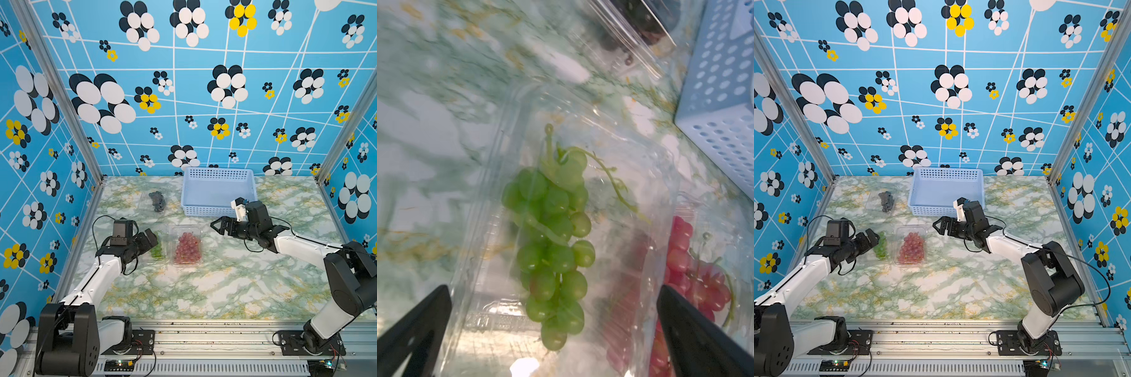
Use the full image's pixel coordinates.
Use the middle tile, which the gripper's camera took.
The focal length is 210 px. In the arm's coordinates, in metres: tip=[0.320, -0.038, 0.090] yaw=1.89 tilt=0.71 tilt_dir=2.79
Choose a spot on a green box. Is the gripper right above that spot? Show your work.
Green box: at (487, 229)
Spot straight below the gripper: (501, 251)
Gap right in the picture ~ -0.011 m
Gap up in the picture ~ 0.018 m
Picture right, in the arm's axes = (cos(yaw), sin(yaw)) = (cos(1.89), sin(1.89)) = (-0.314, 0.949)
Picture up, in the arm's axes = (-sin(yaw), cos(yaw)) = (-0.949, -0.314)
Move = gap right * picture right + gap up * picture up = -0.011 * (-0.314, 0.949) + 0.018 * (-0.949, -0.314) = (-0.014, -0.016) m
Goal = tip + move = (0.320, -0.038) + (-0.014, -0.016) = (0.306, -0.054) m
Length of the move = sqrt((-0.014)**2 + (-0.016)**2) = 0.021 m
Lined up (within 0.02 m)? 0.021 >= 0.02, so no
